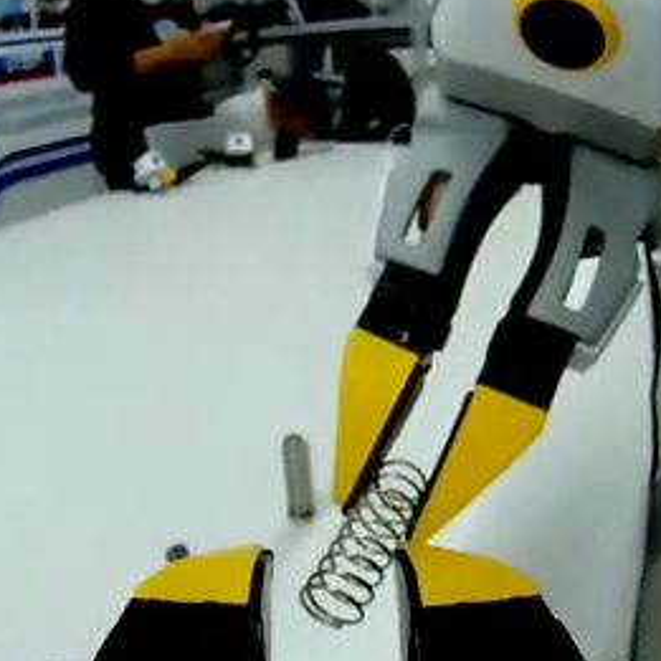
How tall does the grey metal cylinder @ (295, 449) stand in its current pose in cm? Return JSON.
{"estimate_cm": 5.5}
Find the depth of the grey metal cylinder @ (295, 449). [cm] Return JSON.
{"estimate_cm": 28.0}
